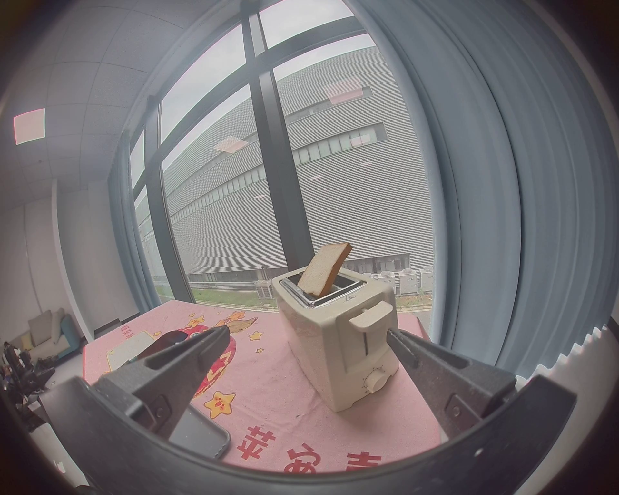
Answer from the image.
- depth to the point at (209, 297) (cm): 136
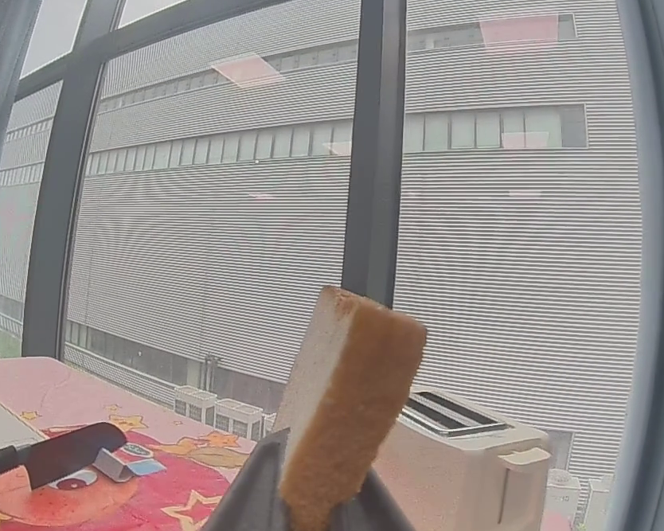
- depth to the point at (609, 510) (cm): 57
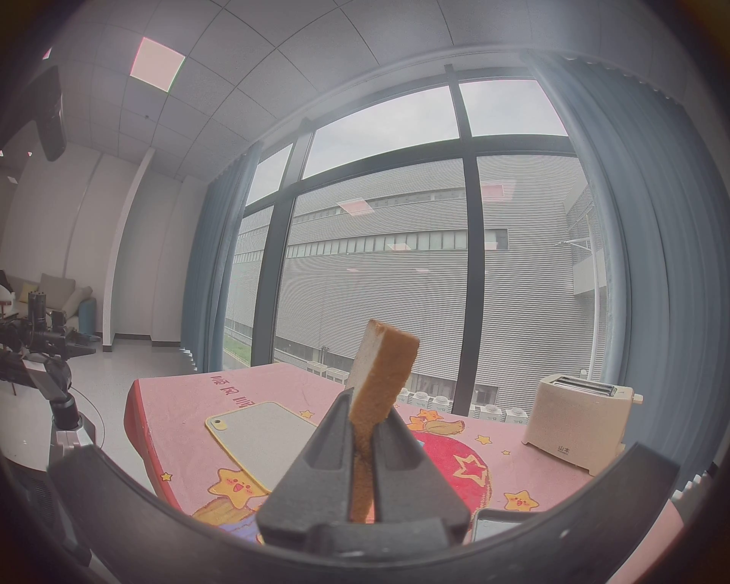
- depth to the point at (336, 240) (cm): 129
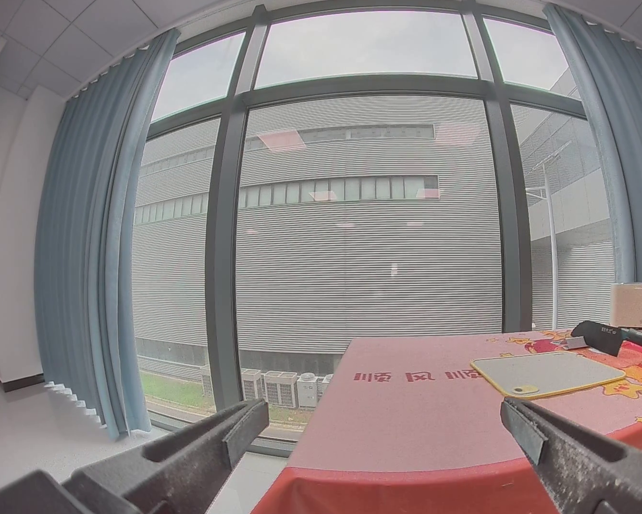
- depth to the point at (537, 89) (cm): 96
